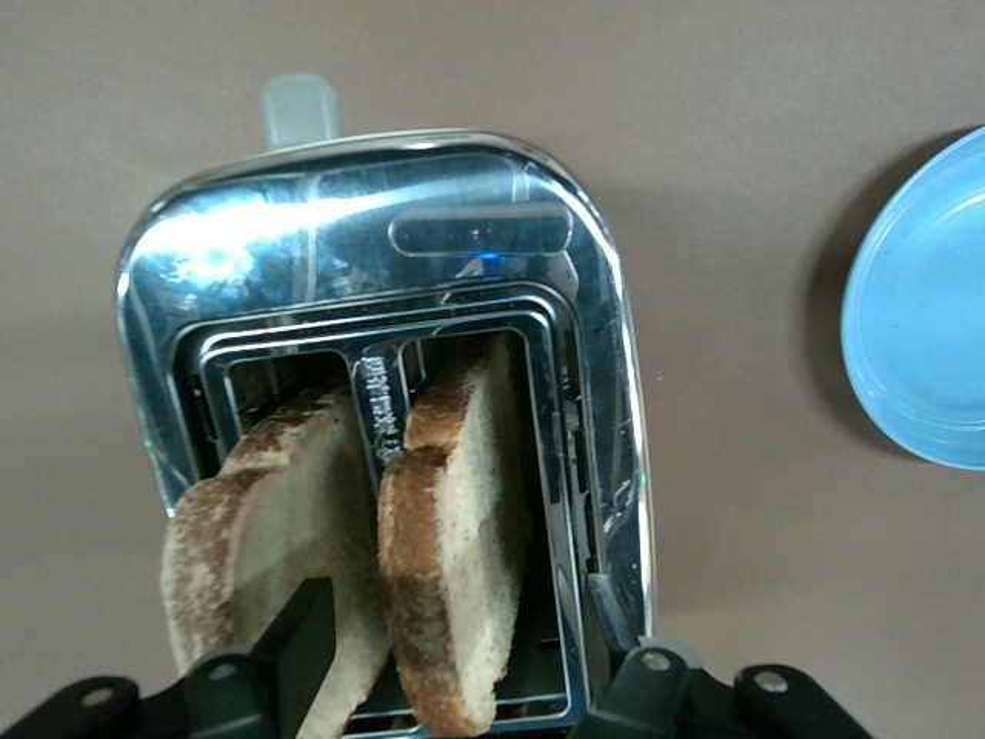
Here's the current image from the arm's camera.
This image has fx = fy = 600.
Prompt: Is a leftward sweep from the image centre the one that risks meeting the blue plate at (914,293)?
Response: no

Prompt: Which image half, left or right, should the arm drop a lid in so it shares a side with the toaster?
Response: left

